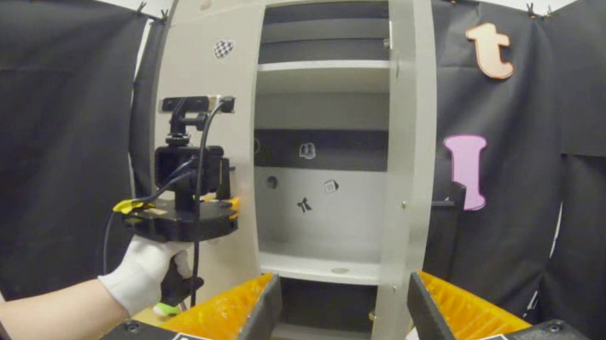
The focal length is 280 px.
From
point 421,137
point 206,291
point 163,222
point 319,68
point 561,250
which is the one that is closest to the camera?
point 421,137

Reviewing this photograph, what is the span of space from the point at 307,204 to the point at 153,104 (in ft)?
1.67

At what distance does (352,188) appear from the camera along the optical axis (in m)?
0.74

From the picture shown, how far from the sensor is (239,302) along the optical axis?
0.389 ft

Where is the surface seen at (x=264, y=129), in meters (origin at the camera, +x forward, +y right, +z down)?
(0.787, -0.115, -0.135)

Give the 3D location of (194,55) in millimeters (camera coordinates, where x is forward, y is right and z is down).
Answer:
(499, -236, -268)

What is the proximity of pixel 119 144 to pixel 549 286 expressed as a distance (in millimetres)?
2000

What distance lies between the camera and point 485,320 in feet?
0.25

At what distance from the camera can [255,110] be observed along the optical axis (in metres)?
0.78

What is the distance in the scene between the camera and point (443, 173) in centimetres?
86.8

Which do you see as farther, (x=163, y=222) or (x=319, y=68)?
(x=319, y=68)

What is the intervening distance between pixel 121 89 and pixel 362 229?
1.18 meters

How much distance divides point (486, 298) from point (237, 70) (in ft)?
4.26

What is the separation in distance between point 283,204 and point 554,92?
1.16 m

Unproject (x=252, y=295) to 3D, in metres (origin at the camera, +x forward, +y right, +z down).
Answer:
(0.128, -0.029, 0.074)

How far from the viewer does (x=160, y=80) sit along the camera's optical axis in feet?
1.70

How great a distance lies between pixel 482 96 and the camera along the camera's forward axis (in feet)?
2.69

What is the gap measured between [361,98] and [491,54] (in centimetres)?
64.3

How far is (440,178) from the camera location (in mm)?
872

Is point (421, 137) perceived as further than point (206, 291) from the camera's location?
No

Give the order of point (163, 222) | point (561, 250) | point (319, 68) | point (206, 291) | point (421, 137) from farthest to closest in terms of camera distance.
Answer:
1. point (561, 250)
2. point (206, 291)
3. point (319, 68)
4. point (163, 222)
5. point (421, 137)

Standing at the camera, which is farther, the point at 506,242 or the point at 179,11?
the point at 506,242

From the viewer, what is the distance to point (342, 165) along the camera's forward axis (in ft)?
2.43
